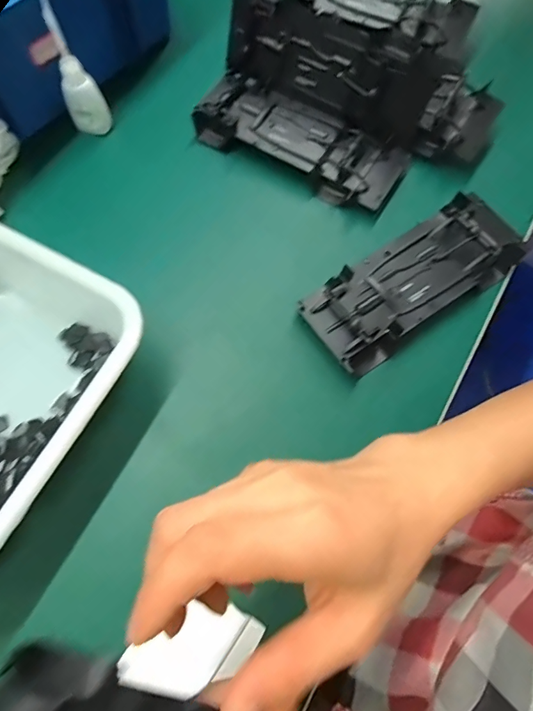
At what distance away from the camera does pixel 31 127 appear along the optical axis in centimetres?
39.0

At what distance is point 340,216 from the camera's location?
388 mm

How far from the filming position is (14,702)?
0.432 feet

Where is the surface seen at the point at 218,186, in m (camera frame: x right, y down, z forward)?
(-0.046, -0.160, 0.403)

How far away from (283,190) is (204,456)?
249mm

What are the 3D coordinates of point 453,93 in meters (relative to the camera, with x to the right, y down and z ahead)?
(0.161, -0.227, 0.375)

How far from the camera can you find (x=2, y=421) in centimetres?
31.1

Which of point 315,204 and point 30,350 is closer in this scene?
point 30,350

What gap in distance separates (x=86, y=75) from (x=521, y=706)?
528mm

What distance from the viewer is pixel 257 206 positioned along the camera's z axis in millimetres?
396

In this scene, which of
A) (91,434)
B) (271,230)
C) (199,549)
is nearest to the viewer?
(199,549)

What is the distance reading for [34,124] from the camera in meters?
0.390

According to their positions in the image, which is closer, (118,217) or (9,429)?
(9,429)

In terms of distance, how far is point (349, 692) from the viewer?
0.343 m

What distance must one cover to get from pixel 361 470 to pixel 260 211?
0.282m

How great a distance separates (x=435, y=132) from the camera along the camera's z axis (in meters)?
0.386

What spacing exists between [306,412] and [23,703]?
0.780 feet

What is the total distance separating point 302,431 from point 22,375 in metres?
0.224

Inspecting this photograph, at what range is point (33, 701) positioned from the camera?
0.134m

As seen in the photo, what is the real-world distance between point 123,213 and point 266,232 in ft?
0.449

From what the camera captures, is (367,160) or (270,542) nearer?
(270,542)

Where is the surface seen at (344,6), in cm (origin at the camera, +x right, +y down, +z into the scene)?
(7.6, -34.1, 42.2)

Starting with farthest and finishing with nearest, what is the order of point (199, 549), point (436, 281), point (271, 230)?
point (271, 230)
point (436, 281)
point (199, 549)
